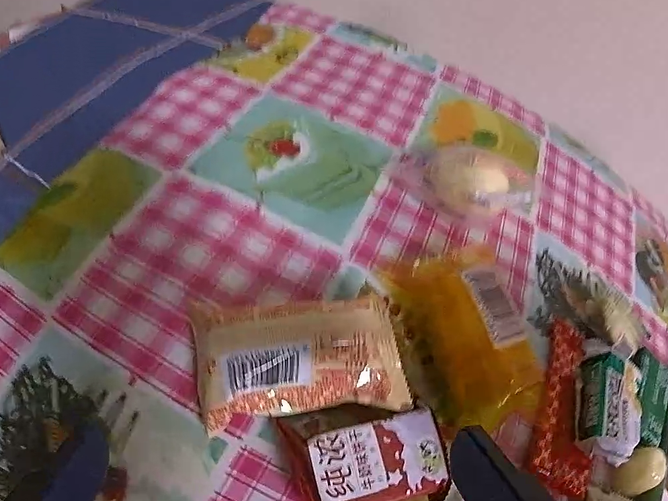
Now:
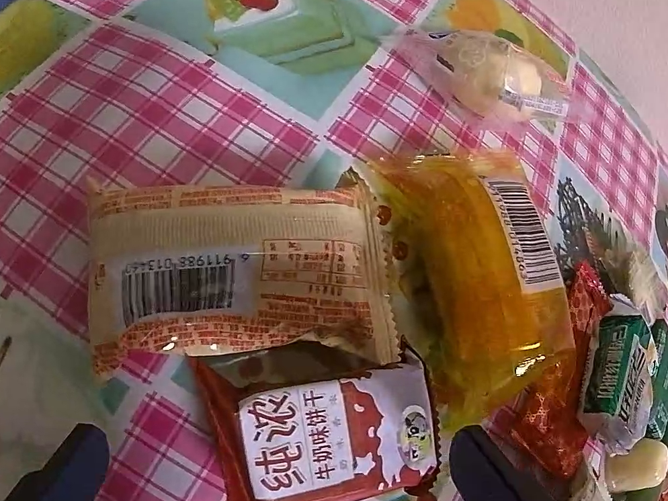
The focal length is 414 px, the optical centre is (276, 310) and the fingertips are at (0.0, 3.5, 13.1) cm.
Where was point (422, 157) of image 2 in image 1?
[419, 262]
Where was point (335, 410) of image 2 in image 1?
[371, 442]
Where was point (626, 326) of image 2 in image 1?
[600, 362]
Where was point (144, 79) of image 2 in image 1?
[213, 223]
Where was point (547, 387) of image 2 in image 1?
[547, 430]
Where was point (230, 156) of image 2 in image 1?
[282, 280]
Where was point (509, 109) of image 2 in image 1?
[483, 209]
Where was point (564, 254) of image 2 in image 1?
[544, 314]
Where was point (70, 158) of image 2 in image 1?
[168, 285]
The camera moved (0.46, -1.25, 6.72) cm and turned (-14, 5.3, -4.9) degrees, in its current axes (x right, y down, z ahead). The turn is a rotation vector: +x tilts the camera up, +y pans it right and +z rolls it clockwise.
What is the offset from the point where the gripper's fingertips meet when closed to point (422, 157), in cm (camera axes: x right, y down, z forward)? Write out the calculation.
Match in image 1: (419, 262)
Lens distortion: too large to triangulate
Depth ≈ 15.7 cm
Right of the camera ≈ 6.1 cm
Down from the camera ≈ -6.4 cm
Offset = (right, down, depth) - fingertips = (6.1, -6.4, 15.7) - (0.0, 3.5, 13.1) = (6.1, -9.9, 2.6) cm
Between the fingers? no
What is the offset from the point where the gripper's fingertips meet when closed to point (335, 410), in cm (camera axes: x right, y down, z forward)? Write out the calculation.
Match in image 1: (371, 442)
Lens distortion: too large to triangulate
Depth ≈ 11.9 cm
Right of the camera = (x - centre x) * depth / focal length = (335 - 276) * 11.9 / 414 = 1.7 cm
Down from the camera = (y - centre y) * depth / focal length = (410 - 310) * 11.9 / 414 = 2.9 cm
Offset = (right, down, depth) - fingertips = (1.7, 2.9, 11.9) - (0.0, 3.5, 13.1) = (1.7, -0.6, -1.2) cm
Between the fingers? yes
